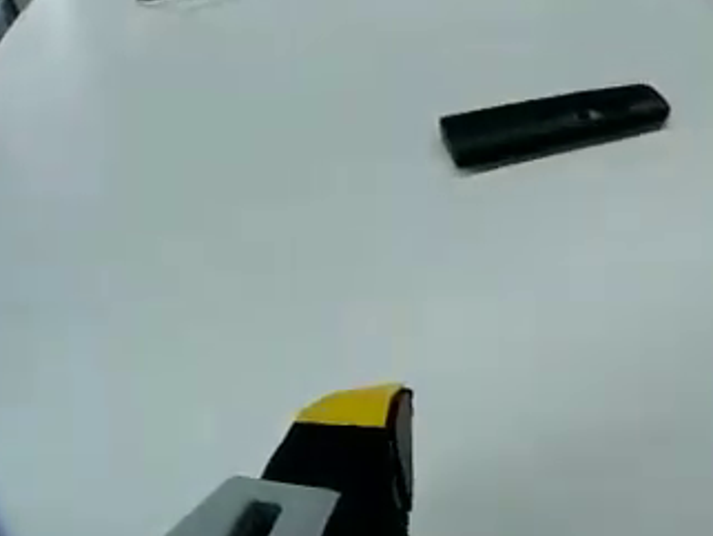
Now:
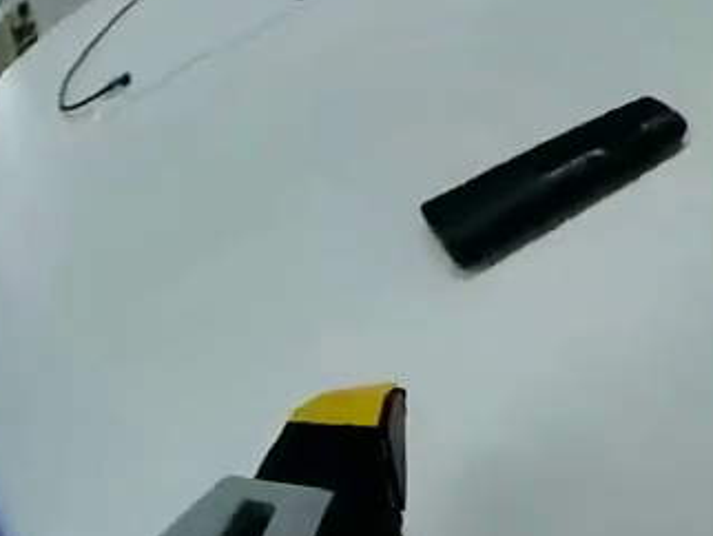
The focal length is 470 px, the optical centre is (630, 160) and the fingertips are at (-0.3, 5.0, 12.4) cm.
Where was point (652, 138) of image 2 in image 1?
[638, 116]
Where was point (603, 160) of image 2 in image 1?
[594, 119]
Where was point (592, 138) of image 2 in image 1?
[589, 102]
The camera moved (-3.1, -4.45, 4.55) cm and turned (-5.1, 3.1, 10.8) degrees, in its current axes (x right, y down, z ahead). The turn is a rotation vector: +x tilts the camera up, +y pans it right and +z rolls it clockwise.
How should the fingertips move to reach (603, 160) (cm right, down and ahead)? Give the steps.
Match in image 1: (594, 119)
Lens distortion: small
With the camera's turn undone = (594, 119) rotated by (5.1, -3.1, -10.8) degrees = (557, 86)
Disparity in y = 86 - 160 = -74 px
Pixels from centre = 86 - 160 = -74 px
Depth = (focal length * move down - pixels from centre * move ahead) / disparity = (470 * (-4.45) - (-74) * 4.55) / (-74) = (-2091.5 - (-336.7)) / (-74) = -1754.8 / (-74) = 23.7 cm
Right of the camera = (x - centre x) * depth / focal length = (603 - 630) * 23.7 / 470 = -1.4 cm
Down from the camera = (y - centre y) * depth / focal length = (160 - 160) * 23.7 / 470 = 0.0 cm
Offset = (right, down, depth) - fingertips = (-1.4, 0.0, 23.7) - (-0.3, 5.0, 12.4) = (-1.1, -5.0, 11.3) cm
Between the fingers? no
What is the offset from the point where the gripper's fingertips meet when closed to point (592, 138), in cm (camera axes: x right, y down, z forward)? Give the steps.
Match in image 1: (589, 102)
Lens distortion: small
With the camera's turn undone = (589, 102) rotated by (5.1, -3.1, -10.8) degrees = (548, 70)
Disparity in y = 70 - 138 = -68 px
Pixels from centre = 70 - 160 = -90 px
Depth = (focal length * move down - pixels from centre * move ahead) / disparity = (470 * (-4.45) - (-90) * 4.55) / (-68) = (-2091.5 - (-409.5)) / (-68) = -1682 / (-68) = 24.7 cm
Right of the camera = (x - centre x) * depth / focal length = (592 - 630) * 24.7 / 470 = -2.0 cm
Down from the camera = (y - centre y) * depth / focal length = (138 - 160) * 24.7 / 470 = -1.2 cm
Offset = (right, down, depth) - fingertips = (-2.0, -1.2, 24.7) - (-0.3, 5.0, 12.4) = (-1.7, -6.2, 12.3) cm
Between the fingers? no
